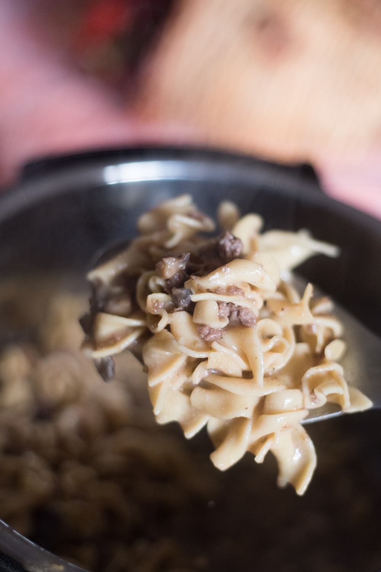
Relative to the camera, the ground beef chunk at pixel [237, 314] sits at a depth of 22 cm.
